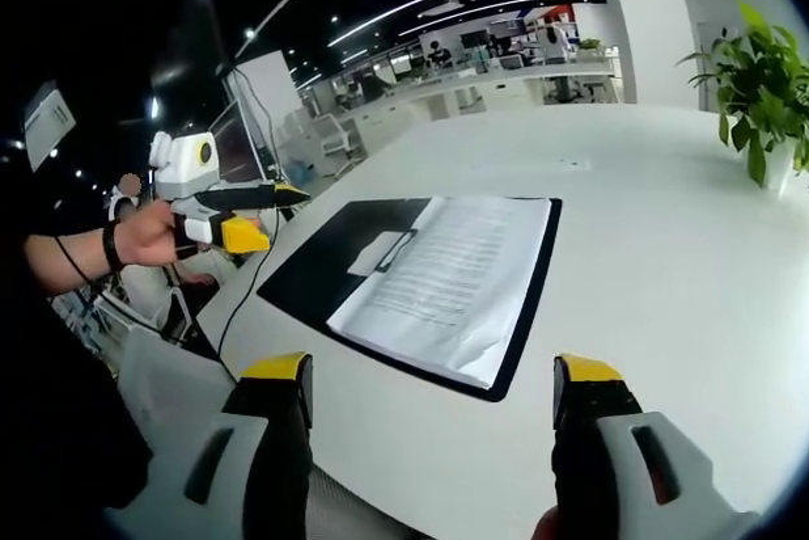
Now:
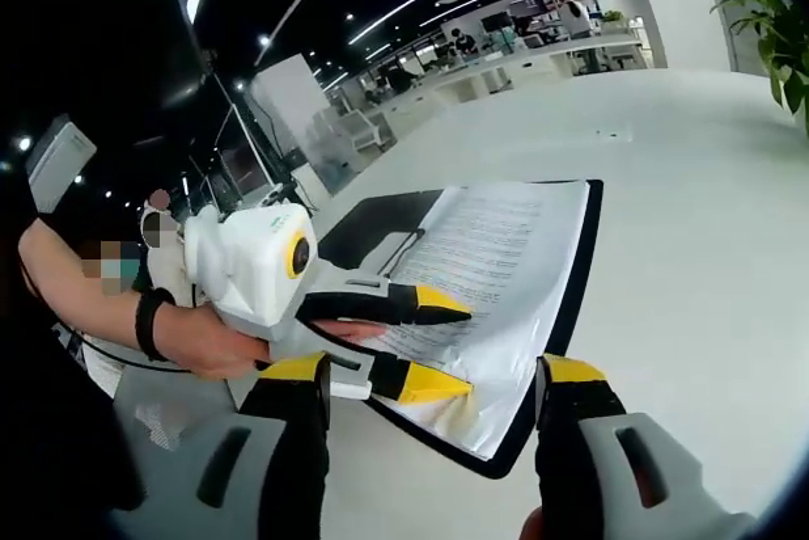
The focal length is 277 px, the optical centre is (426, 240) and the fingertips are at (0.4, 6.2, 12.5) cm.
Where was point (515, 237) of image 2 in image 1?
[491, 241]
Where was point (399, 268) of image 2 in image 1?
[398, 260]
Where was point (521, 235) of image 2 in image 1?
[496, 240]
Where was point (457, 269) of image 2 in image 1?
[447, 262]
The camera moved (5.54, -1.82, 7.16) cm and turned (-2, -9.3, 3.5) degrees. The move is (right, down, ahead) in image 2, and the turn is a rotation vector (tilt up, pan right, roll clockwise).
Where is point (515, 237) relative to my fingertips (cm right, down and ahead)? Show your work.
Same point in image 1: (491, 241)
Lens distortion: too large to triangulate
Depth ≈ 27.1 cm
Right of the camera ≈ 9.0 cm
Down from the camera ≈ -0.3 cm
Offset = (right, down, depth) − fingertips = (9.0, -0.3, 27.1) − (0.4, 6.2, 12.5) = (8.6, -6.5, 14.6) cm
If I closed now, would that point be between the fingertips? no
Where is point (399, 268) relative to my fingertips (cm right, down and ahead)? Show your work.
Same point in image 1: (398, 260)
Lens distortion: small
Corrected for the turn = (398, 260) rotated by (2, 9.3, -3.5) degrees = (444, 251)
Shift in x = 444 − 399 = 45 px
Pixels from centre = 444 − 426 = 18 px
Depth = (focal length × move right − pixels from centre × move ahead) / shift = (277 × 5.54 − 18 × 7.16) / 45 = (1534.58 − 128.88) / 45 = 1405.7 / 45 = 31.2 cm
Right of the camera = (x − centre x) × depth / focal length = (399 − 426) × 31.2 / 277 = -3.0 cm
Down from the camera = (y − centre y) × depth / focal length = (268 − 240) × 31.2 / 277 = 3.2 cm
Offset = (right, down, depth) − fingertips = (-3.0, 3.2, 31.2) − (0.4, 6.2, 12.5) = (-3.4, -3.0, 18.7) cm
If I closed now, would that point be between the fingertips? no
